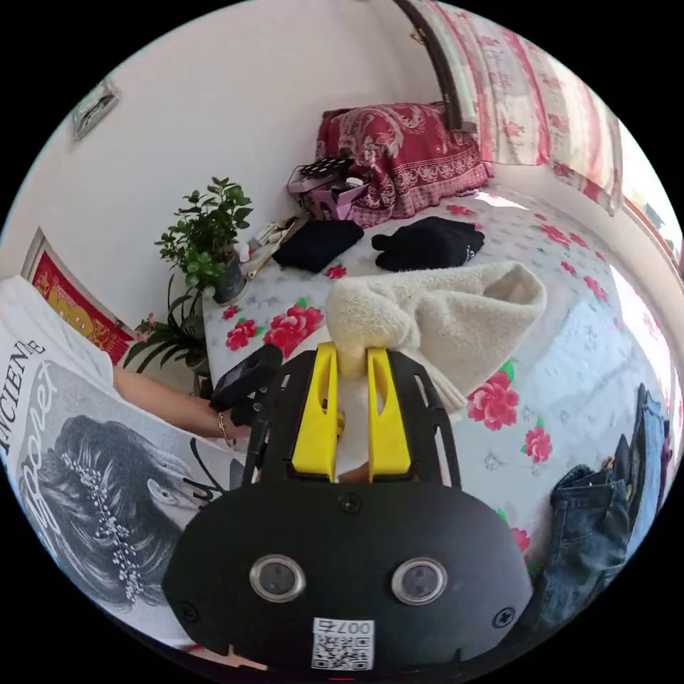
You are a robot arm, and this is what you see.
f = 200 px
(1) Range to the spot at (172, 329)? Measure in inches. Answer in a sentence.
Solution: The camera is 39.8 inches from the spot at (172, 329).
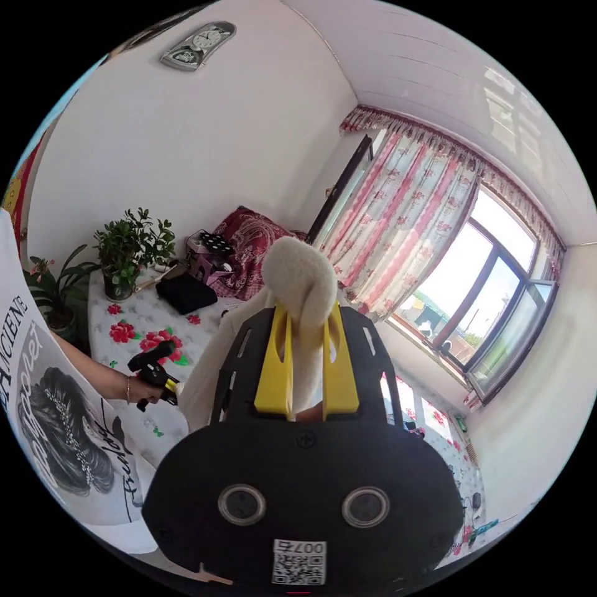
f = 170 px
(2) Range to the spot at (445, 239)? Measure in inches. Answer in a sentence.
Solution: The camera is 56.5 inches from the spot at (445, 239).
